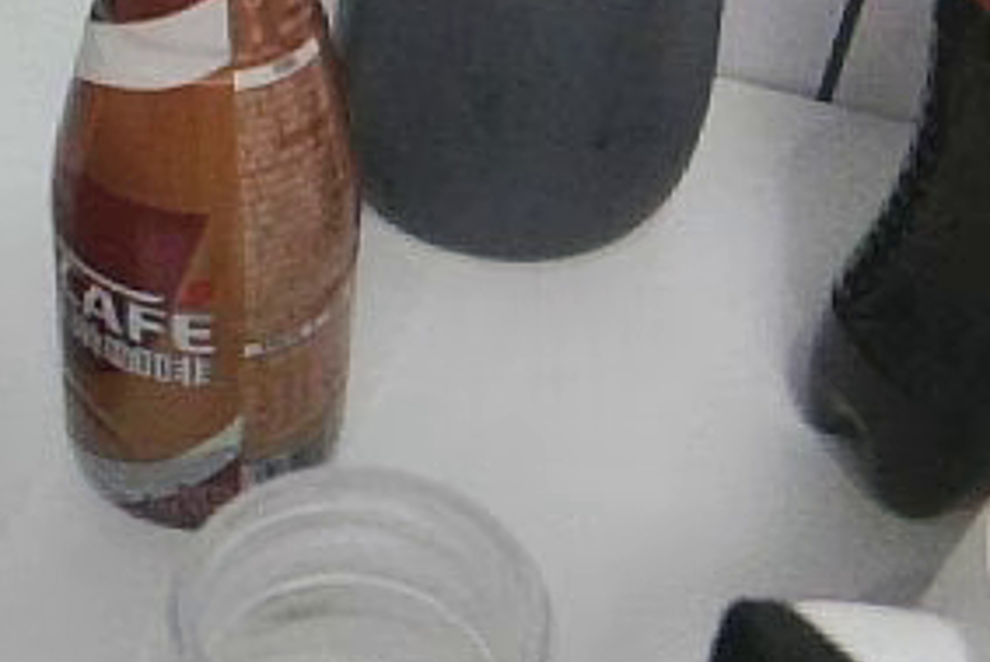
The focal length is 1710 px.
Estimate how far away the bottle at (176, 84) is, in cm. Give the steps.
True span ~ 4.4 cm
Endpoints: (75, 84), (337, 84)
Span in pixels = 337 - 75 = 262 px
Distance from the camera = focal length * true span / span in pixels = 1710 * 4.4 / 262 = 28.7 cm
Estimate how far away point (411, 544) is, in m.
0.165
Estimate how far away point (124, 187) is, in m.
0.286
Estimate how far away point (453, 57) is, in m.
0.364
